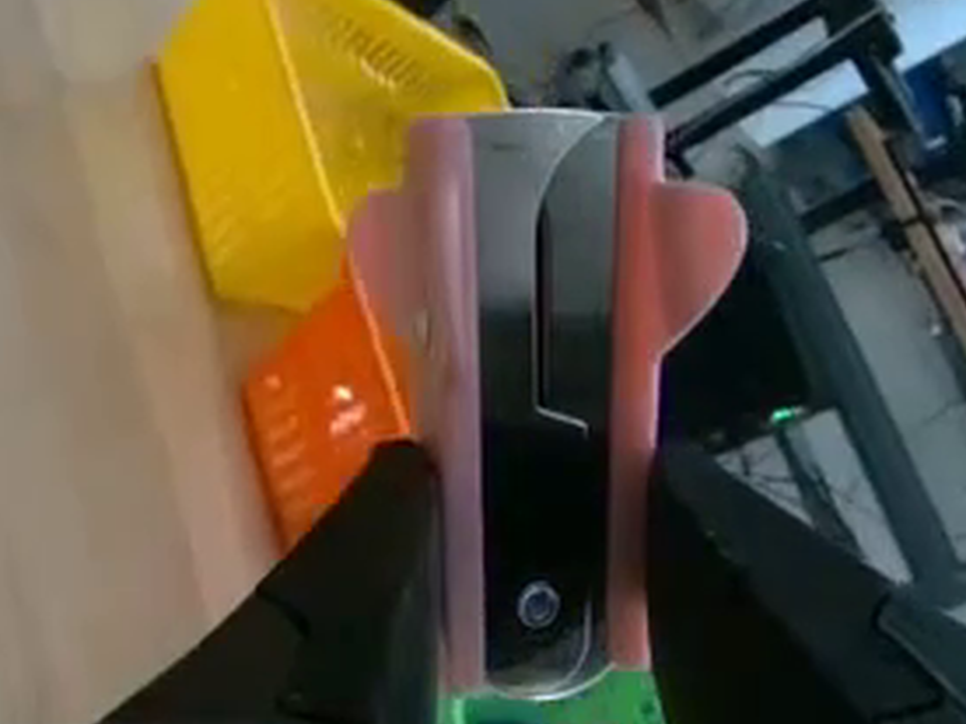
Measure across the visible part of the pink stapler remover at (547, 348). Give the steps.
Real size ≈ 5.4 cm
Edges: (547, 113), (547, 697)
Apparent size = 697 - 113 = 584 px
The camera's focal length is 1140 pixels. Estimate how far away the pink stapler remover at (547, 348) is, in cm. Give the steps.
Depth = focal length × real size / apparent size = 1140 × 5.4 / 584 = 10.5 cm
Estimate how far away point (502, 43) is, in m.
3.10
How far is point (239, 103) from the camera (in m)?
0.33
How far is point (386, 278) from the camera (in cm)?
10.5
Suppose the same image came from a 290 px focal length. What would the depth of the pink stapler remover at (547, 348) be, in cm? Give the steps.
Depth = focal length × real size / apparent size = 290 × 5.4 / 584 = 2.7 cm
